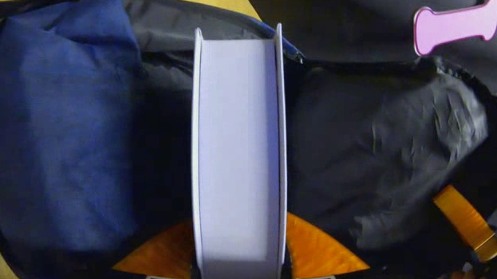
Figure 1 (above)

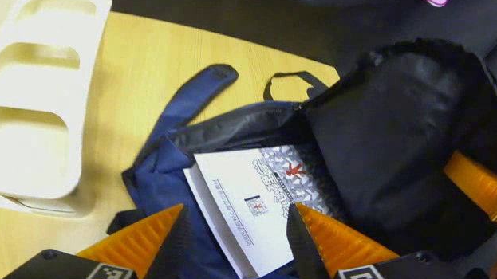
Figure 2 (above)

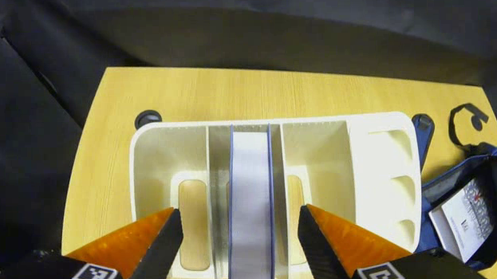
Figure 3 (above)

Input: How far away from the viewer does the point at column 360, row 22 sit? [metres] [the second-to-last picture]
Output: approx. 0.496 m
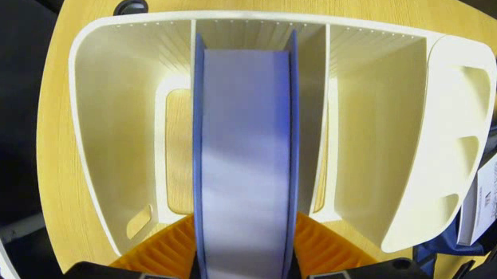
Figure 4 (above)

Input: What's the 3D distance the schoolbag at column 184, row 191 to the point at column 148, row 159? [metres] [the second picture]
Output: approx. 0.062 m
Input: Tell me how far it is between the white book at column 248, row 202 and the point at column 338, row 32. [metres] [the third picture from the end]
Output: approx. 0.508 m
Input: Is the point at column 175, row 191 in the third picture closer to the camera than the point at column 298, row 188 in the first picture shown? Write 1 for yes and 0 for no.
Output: 0
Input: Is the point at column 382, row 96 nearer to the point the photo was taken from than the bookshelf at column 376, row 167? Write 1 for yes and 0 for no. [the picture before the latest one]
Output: 0
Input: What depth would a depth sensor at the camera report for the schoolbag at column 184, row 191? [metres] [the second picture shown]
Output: approx. 0.273 m
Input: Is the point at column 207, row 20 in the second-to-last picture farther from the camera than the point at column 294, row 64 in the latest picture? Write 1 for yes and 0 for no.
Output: 1
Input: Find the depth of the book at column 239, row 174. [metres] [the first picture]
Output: approx. 0.108 m
